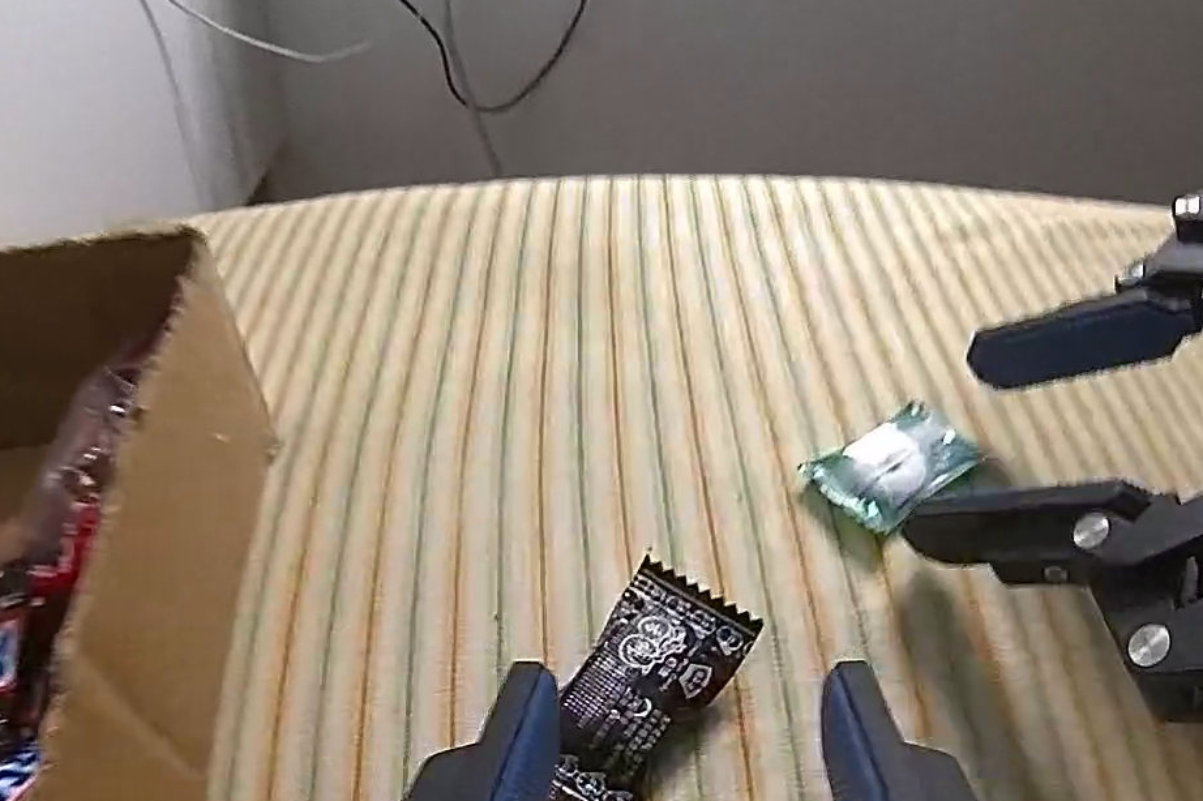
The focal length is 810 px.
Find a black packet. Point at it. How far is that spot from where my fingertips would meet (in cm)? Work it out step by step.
Where the fingertips would meet: at (688, 686), depth ≈ 13.1 cm
Black packet: at (673, 643), depth ≈ 15.3 cm
Forward = object depth - fingertip depth = 15.3 - 13.1 = 2.2 cm
Right of the fingertips ≈ -0.3 cm
Down from the fingertips ≈ -0.3 cm
Distance = √(forward² + right² + down²) = √(2.2² + (-0.3)² + (-0.3)²) = 2.2 cm
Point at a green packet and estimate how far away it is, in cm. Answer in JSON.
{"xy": [876, 478], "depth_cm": 18.6}
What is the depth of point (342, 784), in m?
0.136
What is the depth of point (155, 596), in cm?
11.4
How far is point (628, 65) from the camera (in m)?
0.552
